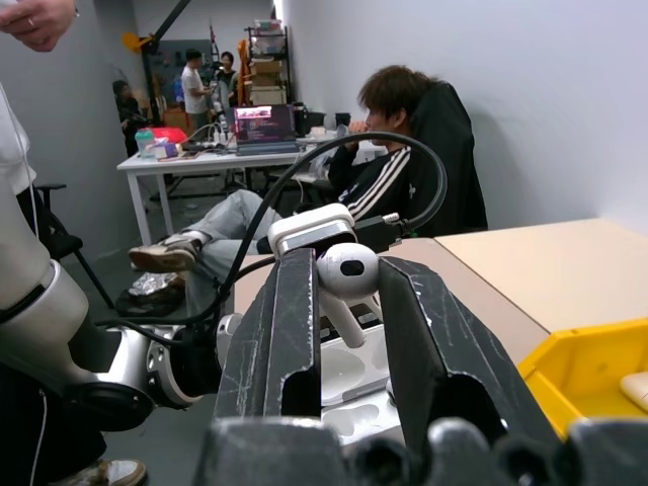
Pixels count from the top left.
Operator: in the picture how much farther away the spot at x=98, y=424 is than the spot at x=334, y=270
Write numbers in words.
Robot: Two hundred one millimetres.
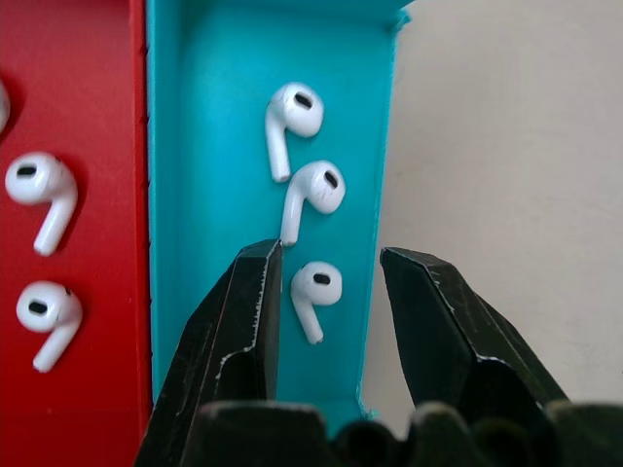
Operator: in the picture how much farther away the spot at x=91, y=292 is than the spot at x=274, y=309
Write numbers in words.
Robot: Fifty-six millimetres.
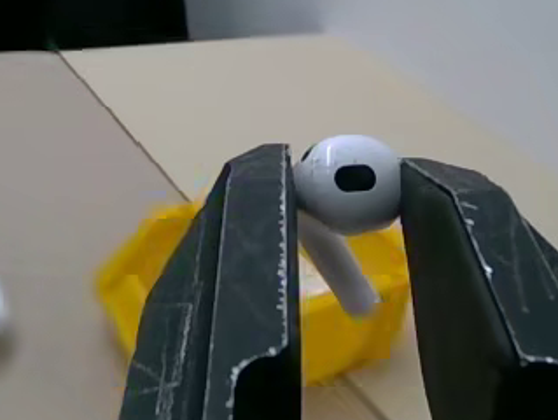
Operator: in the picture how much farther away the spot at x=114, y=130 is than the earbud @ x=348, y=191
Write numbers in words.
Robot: Five hundred twenty-four millimetres.
